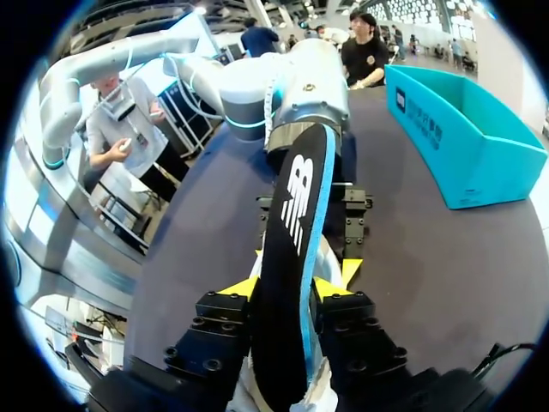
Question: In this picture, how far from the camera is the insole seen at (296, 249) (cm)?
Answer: 9.4 cm

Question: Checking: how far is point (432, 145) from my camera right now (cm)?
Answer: 21.7 cm

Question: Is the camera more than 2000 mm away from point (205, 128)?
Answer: Yes

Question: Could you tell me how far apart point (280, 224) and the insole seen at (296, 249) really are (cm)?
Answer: 2.1 cm

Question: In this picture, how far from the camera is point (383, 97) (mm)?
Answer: 459 mm

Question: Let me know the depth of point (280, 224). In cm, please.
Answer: 10.9 cm

